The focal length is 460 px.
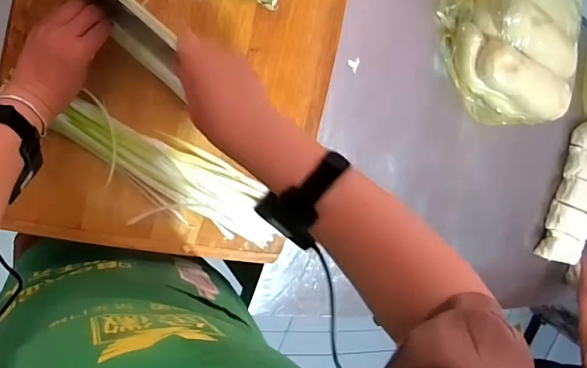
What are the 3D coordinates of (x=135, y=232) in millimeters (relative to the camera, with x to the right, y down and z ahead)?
(-207, 66, 579)

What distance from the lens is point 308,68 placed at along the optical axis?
625mm

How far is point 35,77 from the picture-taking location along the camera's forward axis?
40.0 centimetres

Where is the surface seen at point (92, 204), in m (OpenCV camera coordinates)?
(-0.251, 0.028, 0.539)

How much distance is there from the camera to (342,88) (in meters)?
0.718

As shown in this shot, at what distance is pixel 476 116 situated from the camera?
85.5cm

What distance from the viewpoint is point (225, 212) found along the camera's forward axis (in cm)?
62.5

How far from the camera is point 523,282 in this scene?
1.226 m

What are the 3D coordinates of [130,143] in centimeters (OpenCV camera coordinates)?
(-19.8, -5.0, 53.3)

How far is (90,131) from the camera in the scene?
19.66 inches

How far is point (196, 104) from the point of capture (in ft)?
1.293

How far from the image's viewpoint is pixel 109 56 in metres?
0.490
